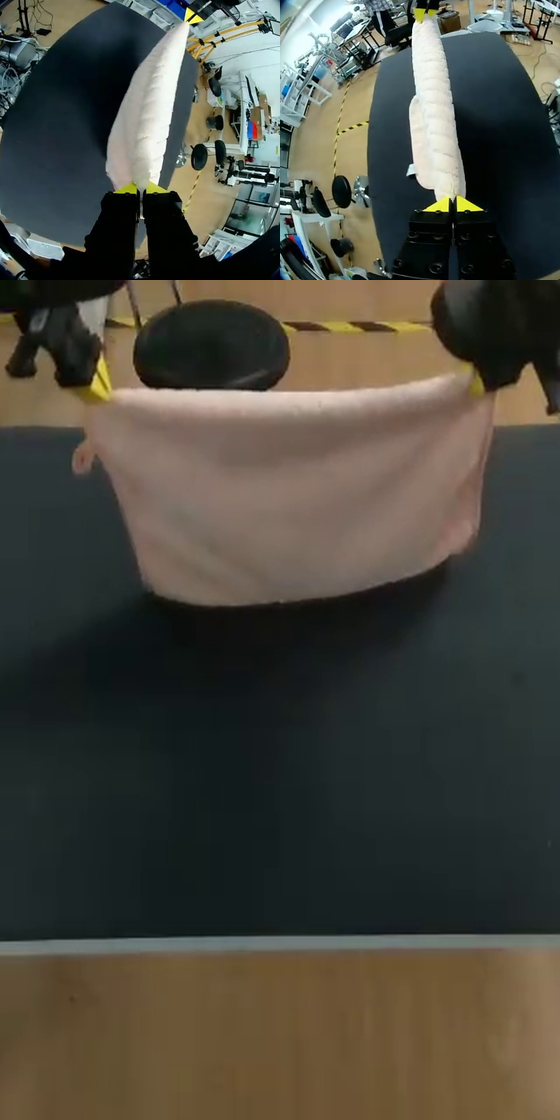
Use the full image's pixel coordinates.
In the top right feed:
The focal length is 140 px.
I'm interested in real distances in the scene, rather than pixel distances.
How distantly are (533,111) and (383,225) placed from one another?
654mm

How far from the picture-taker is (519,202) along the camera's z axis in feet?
0.94

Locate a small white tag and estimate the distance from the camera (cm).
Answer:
[409,171], 41.6 cm

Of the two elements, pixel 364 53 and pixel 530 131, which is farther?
pixel 364 53

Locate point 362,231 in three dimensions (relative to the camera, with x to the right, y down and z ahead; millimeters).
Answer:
(-711, 993, 1198)

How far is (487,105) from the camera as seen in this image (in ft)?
1.31

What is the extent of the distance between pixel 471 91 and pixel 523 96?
193 millimetres

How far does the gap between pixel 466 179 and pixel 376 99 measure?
50.3cm

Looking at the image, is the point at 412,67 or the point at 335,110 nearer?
the point at 412,67

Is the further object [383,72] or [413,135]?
[383,72]

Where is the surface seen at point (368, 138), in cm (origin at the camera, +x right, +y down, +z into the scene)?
(-21.0, -0.5, 53.6)

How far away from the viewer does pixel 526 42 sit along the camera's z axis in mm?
1113

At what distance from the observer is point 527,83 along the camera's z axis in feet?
1.20

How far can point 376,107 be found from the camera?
1.880 ft

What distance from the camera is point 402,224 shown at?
39.0 cm

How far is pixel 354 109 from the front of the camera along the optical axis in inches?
68.84

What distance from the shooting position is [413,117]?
0.48m

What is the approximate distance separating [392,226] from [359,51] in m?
2.38
